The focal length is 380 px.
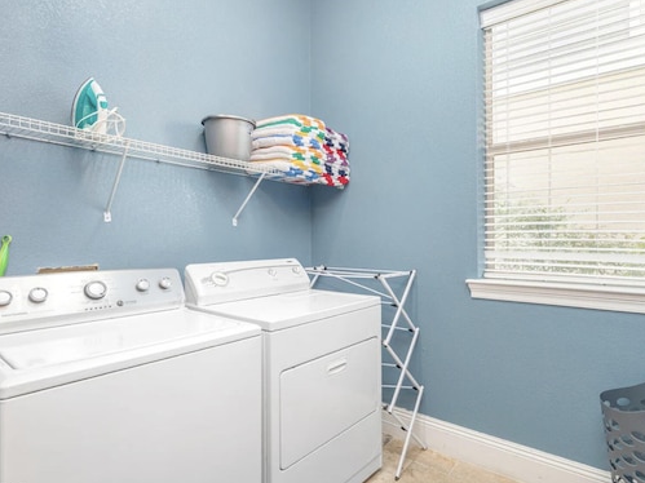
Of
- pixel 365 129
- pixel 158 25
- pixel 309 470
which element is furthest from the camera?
pixel 365 129

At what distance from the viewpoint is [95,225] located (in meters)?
1.62

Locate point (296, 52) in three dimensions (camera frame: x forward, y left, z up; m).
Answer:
(2.49, 0.16, 1.23)

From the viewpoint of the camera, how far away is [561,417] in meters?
1.60

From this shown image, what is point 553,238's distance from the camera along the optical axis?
1.68m

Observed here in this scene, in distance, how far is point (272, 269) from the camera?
199cm

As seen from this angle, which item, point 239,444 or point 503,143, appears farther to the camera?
point 503,143

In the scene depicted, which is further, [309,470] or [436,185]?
[436,185]

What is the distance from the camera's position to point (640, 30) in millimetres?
1470

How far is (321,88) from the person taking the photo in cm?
250

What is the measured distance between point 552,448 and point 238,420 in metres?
1.40

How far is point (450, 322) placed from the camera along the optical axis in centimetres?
193

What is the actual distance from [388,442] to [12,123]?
2.21 m

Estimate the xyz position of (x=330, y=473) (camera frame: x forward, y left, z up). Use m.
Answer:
(1.54, -0.04, -0.94)

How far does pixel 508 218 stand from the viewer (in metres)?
1.82

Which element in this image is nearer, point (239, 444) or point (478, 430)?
point (239, 444)

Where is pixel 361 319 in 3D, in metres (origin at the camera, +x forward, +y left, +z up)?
(1.69, -0.18, -0.35)

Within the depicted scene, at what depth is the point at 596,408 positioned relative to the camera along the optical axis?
152 cm

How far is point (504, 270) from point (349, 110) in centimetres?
131

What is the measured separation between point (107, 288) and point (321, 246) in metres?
1.32

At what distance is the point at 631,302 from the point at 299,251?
68.6 inches

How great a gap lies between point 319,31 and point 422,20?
30.3 inches

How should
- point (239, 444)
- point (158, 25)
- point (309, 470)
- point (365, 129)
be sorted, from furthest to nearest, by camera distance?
point (365, 129) → point (158, 25) → point (309, 470) → point (239, 444)
